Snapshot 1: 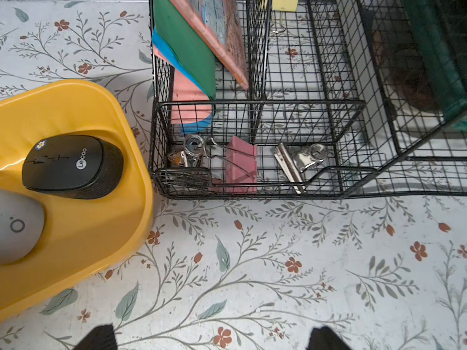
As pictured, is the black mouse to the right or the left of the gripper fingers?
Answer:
Left.
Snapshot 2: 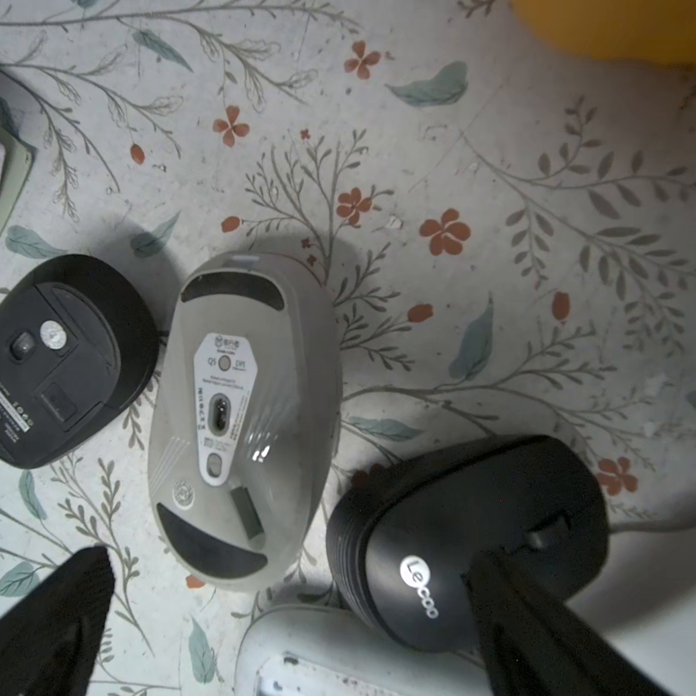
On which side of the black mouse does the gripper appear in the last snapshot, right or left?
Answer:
Left.
